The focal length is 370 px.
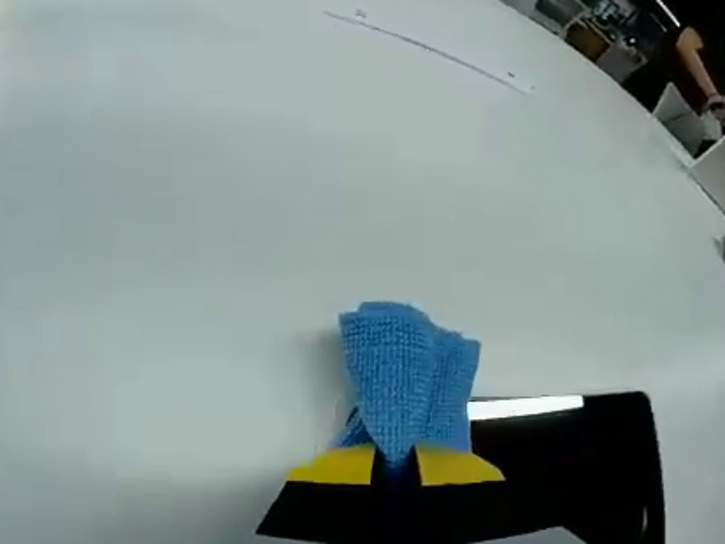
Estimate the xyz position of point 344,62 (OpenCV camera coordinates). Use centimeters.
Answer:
(-1.7, -17.3, 27.3)

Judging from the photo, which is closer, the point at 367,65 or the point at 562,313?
the point at 562,313

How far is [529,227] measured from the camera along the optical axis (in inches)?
9.68

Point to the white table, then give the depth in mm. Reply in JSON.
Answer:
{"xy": [160, 195], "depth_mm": 157}

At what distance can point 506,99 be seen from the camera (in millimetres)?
360

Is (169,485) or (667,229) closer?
(169,485)

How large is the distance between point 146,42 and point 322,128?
0.17m

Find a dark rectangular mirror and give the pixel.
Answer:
[581, 467]

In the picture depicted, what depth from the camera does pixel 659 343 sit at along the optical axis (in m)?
0.25

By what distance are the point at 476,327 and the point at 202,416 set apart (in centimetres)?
13.6

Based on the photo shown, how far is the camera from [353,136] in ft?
0.74

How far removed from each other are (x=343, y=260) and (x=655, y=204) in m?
0.54

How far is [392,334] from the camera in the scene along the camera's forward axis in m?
0.13

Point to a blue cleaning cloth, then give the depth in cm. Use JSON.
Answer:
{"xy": [406, 374], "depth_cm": 12.4}

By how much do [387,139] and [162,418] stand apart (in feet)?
0.67

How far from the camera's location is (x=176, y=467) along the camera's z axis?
107mm

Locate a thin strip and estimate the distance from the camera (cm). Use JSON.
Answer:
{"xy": [425, 46], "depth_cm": 35.6}

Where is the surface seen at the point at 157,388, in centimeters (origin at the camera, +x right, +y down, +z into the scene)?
(-7.7, 4.2, 11.8)

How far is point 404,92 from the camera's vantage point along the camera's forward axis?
0.914 ft

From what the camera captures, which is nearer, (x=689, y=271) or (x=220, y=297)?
(x=220, y=297)

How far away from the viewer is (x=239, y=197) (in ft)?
0.56
